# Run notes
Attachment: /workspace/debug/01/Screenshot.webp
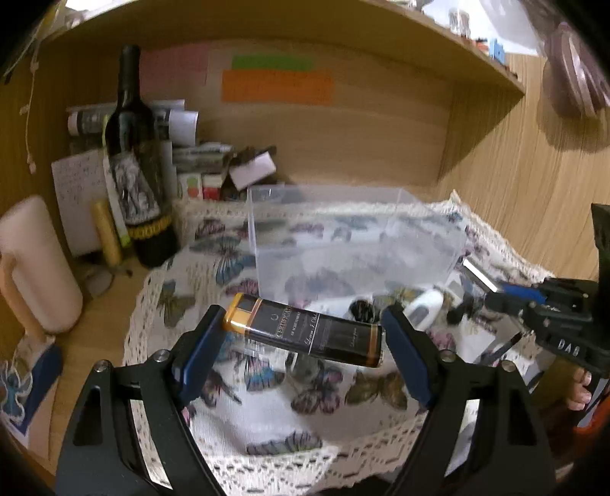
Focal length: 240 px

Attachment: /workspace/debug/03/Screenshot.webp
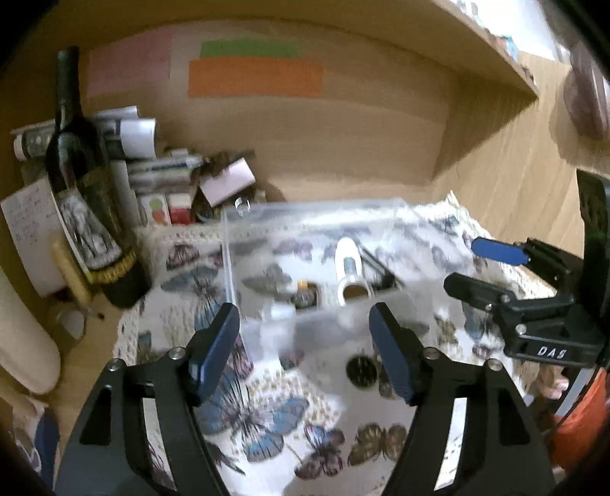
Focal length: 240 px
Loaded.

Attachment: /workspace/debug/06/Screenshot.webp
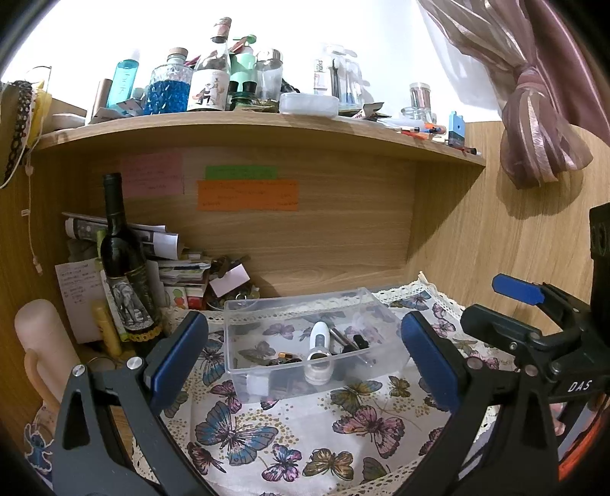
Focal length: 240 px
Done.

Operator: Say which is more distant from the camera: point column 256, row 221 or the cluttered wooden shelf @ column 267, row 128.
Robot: Point column 256, row 221, I'd say.
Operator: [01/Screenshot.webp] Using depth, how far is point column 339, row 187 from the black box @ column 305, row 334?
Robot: Somewhere around 0.277 metres.
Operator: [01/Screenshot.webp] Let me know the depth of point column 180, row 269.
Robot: Somewhere near 0.262 metres.
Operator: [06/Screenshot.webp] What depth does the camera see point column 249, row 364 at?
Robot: Its depth is about 0.319 metres.
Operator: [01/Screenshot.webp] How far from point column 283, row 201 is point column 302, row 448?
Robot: Straight line: 0.312 metres.
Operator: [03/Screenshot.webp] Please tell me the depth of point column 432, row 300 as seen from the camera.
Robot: Maybe 0.269 metres.
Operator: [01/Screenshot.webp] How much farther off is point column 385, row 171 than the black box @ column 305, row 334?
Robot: by 0.393 metres
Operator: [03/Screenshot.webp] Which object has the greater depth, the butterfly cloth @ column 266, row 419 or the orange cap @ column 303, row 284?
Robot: I think the orange cap.
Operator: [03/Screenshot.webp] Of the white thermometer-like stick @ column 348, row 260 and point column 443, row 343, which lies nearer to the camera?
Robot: That's point column 443, row 343.
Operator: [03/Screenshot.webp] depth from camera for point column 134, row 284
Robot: 0.212 metres.
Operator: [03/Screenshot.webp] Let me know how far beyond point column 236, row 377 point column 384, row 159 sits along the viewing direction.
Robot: 0.259 metres.
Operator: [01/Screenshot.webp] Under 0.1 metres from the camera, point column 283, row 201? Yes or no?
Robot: No
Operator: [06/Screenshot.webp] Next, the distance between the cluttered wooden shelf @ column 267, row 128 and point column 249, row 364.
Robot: Just about 0.328 metres.
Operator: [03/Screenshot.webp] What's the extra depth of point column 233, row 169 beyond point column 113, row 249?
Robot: Close to 0.116 metres.
